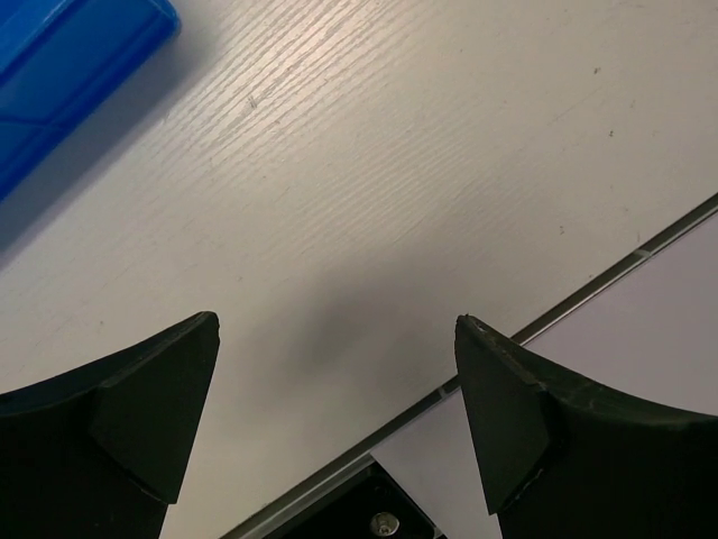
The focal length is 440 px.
How far is the blue tray located at 68,51 laterally from where the fingertips are (cm)? Round it. Digits only. Positive means right. -11
Given the gripper's current pointing direction, how far ahead of the fingertips is the blue tray located at 68,51 (cm)? Round it. Digits only. 11
